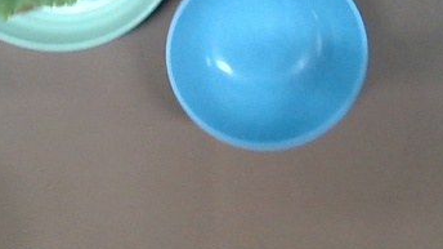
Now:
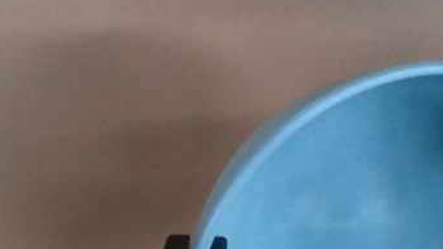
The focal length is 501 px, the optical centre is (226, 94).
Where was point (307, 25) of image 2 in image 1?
out of view
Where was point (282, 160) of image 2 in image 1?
out of view
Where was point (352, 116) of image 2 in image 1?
out of view
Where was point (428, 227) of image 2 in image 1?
out of view
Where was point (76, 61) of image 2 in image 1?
out of view
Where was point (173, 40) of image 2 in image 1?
out of view
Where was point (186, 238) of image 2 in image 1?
on the gripper
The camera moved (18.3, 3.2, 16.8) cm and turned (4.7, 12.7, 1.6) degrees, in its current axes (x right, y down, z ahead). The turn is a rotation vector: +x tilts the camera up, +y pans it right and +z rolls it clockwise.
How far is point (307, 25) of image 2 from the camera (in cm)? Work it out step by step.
In image 1: out of view, so can't triangulate
Depth ≈ 28.4 cm
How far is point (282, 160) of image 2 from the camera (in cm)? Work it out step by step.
In image 1: out of view, so can't triangulate
Depth ≈ 17.1 cm
